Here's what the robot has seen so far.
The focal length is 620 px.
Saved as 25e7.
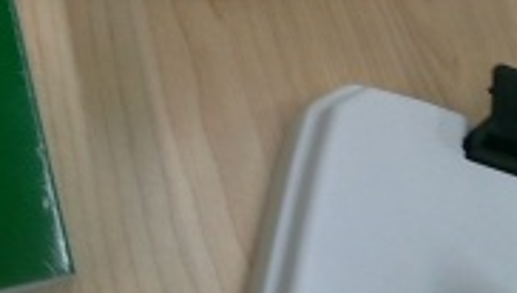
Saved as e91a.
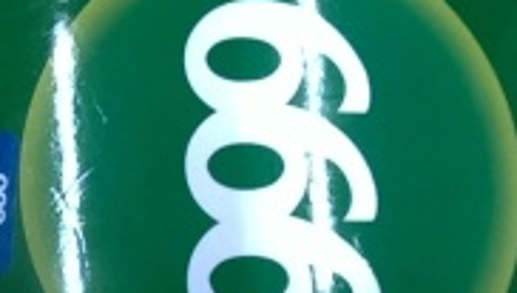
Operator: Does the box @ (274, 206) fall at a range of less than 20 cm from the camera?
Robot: Yes
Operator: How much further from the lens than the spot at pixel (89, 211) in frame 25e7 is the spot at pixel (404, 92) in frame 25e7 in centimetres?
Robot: 6 cm
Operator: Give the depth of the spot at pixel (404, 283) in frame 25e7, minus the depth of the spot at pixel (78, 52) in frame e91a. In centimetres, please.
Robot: 12 cm
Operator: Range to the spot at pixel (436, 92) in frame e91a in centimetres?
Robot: 8 cm
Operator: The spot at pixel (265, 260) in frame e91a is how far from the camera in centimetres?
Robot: 7 cm
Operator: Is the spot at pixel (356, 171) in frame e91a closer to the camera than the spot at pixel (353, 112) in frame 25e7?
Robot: Yes
